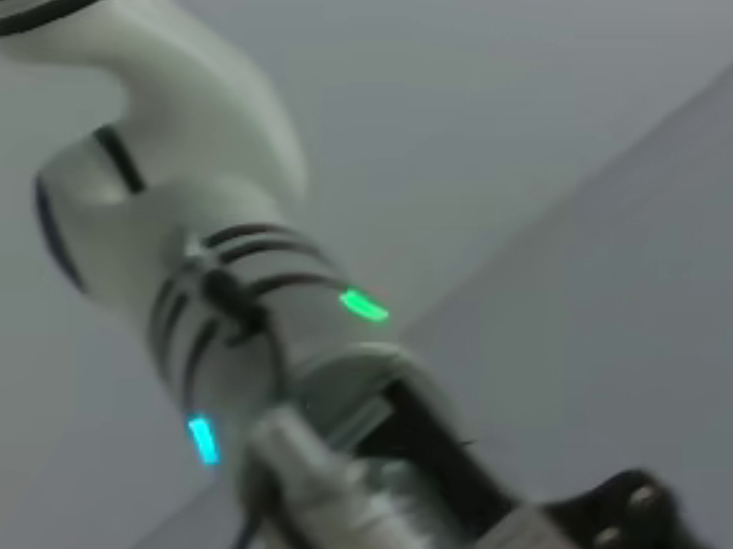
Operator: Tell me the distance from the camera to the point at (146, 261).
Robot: 49.9 cm
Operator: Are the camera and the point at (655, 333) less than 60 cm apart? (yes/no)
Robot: No
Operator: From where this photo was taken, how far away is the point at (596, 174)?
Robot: 108.8 cm
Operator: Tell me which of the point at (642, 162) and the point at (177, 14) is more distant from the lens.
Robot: The point at (642, 162)
